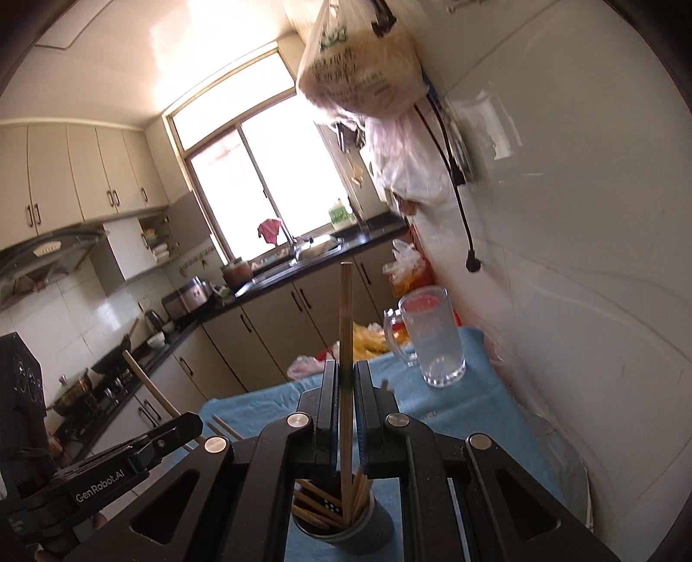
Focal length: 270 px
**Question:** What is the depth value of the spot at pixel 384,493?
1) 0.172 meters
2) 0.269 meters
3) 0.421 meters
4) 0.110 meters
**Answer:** 2

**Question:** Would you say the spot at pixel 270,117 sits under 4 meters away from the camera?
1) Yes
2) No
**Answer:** 1

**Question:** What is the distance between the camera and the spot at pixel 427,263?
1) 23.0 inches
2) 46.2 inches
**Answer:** 2

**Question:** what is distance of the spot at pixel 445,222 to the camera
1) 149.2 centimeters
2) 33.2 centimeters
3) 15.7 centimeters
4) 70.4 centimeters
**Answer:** 4

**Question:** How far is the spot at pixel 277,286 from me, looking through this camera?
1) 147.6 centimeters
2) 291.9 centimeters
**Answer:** 1

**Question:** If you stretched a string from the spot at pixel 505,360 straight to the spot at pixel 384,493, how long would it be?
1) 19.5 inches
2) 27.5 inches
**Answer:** 1

